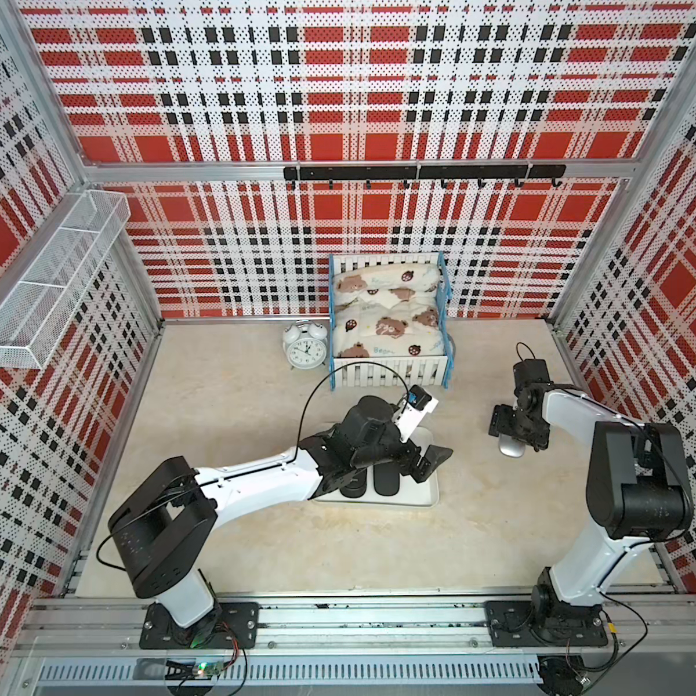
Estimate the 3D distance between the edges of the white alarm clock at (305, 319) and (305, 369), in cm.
13.4
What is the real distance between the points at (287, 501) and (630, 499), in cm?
41.8
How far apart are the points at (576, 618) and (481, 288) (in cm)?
81.9
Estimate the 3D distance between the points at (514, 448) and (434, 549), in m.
0.322
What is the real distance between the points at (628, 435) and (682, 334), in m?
0.476
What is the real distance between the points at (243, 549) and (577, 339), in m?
1.026
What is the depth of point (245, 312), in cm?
127.5
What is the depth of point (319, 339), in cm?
104.9
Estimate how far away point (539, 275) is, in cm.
116.6
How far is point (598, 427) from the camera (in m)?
0.528
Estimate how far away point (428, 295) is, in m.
1.139
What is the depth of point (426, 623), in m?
0.761
